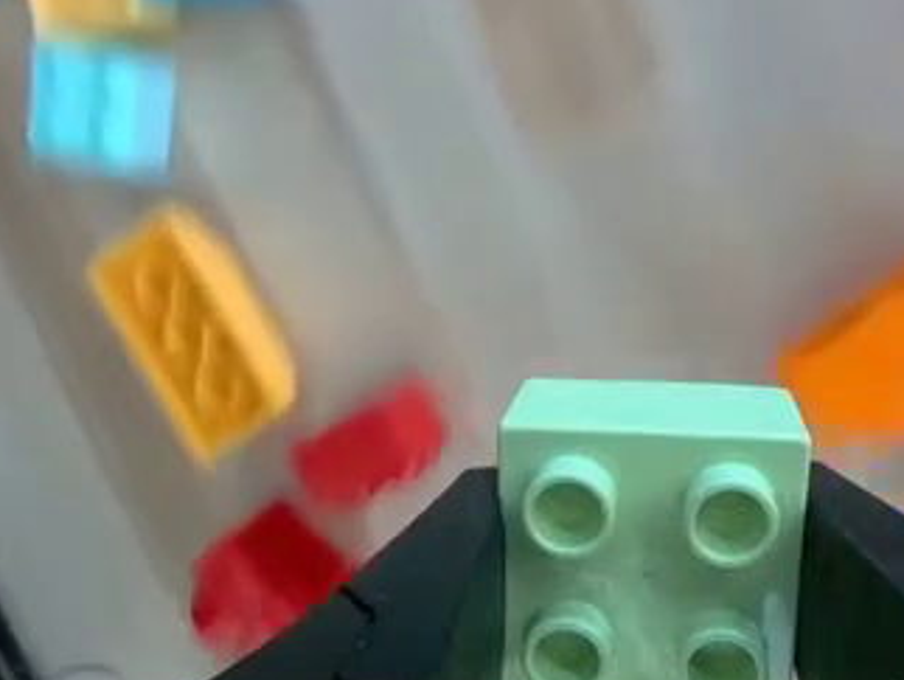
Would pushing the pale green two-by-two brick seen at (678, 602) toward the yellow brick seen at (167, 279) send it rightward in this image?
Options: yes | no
no
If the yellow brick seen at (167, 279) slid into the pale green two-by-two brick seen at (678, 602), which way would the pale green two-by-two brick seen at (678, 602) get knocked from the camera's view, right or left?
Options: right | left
right
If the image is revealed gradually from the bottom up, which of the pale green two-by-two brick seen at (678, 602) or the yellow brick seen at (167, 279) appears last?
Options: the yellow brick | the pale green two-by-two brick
the yellow brick
